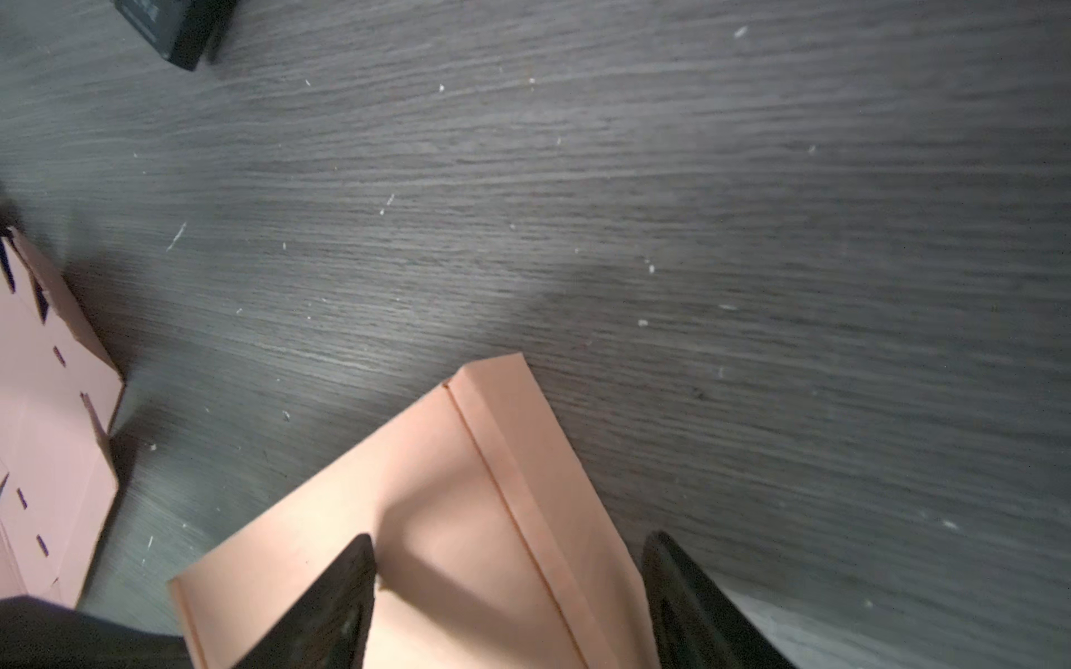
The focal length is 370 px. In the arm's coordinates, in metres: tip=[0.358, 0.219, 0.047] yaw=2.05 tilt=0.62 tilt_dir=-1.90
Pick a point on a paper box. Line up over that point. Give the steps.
Paper box: pixel (511, 583)
Where the gripper would land: (507, 552)
Offset right in the picture ≈ 0.007 m
Offset up in the picture ≈ 0.000 m
Picture right, in the arm's axes = (cos(yaw), sin(yaw)) = (cos(2.05), sin(2.05)) = (-0.461, 0.887)
Picture up, in the arm's axes = (-sin(yaw), cos(yaw)) = (-0.887, -0.461)
Move = offset right × picture right + offset up × picture up = 0.007 × (-0.461, 0.887) + 0.000 × (-0.887, -0.461) = (-0.003, 0.006) m
New position = tip + move = (0.358, 0.219) + (-0.003, 0.006) = (0.355, 0.225) m
Distance to move = √((-0.003)² + 0.006²) = 0.007 m
Lined up already (within 0.02 m)? 0.007 < 0.02, so yes
